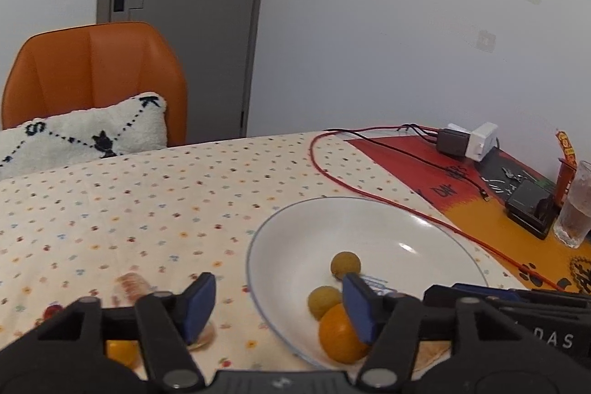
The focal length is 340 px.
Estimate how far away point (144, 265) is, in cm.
28.0
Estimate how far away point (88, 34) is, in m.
0.706
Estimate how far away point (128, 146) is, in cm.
72.1
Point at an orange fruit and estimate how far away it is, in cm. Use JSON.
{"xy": [341, 344], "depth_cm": 20.2}
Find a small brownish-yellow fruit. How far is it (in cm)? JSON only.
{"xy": [346, 261], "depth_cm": 28.2}
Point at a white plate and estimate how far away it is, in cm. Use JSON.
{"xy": [404, 253], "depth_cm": 31.9}
